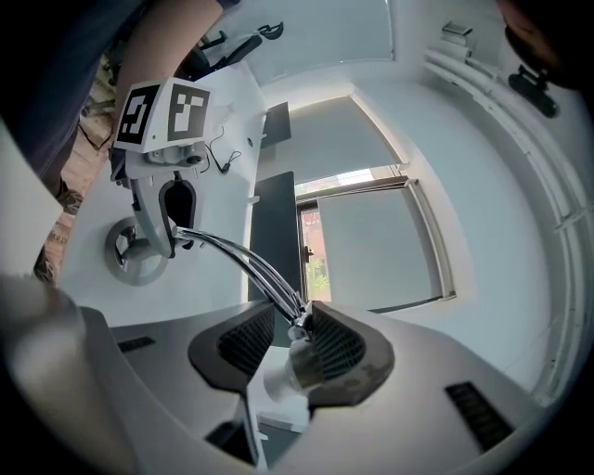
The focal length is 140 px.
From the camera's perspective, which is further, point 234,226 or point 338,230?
point 338,230

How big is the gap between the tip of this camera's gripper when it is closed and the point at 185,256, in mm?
404

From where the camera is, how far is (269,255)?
591 millimetres

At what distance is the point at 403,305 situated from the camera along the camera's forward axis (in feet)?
1.918

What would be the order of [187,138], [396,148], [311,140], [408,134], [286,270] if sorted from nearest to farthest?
[187,138] → [286,270] → [408,134] → [396,148] → [311,140]

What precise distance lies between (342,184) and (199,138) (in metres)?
0.952

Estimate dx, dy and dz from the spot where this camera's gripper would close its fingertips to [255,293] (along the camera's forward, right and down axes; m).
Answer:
(0.437, -0.159, 0.190)

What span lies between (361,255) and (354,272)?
10.2cm

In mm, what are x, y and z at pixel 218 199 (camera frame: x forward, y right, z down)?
(525, -317, -144)

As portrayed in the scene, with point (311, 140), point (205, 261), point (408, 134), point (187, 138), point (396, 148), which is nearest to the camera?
point (187, 138)

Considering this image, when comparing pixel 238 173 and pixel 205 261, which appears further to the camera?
pixel 238 173

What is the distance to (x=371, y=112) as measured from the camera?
0.964 m

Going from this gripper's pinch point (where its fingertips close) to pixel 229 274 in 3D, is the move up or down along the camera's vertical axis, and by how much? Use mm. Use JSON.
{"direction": "down", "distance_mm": 104}

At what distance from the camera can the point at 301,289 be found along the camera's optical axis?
1.658ft

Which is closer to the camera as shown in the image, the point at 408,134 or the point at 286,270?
the point at 286,270

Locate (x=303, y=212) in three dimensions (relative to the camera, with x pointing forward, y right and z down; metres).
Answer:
(1.058, 0.055, -0.168)

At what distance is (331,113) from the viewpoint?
1.163 metres

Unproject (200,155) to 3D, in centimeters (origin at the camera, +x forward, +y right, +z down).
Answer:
(12.8, -10.8, -9.0)

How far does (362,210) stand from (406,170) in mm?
499

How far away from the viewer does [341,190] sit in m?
0.902

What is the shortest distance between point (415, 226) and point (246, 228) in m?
0.945

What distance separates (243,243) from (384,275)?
0.745 metres

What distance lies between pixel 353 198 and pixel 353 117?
36.74 inches

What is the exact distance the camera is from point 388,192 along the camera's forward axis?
786mm

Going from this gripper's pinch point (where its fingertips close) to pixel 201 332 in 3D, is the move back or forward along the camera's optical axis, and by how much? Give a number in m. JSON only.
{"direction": "back", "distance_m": 0.054}

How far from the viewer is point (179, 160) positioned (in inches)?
4.71

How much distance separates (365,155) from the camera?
88.1cm
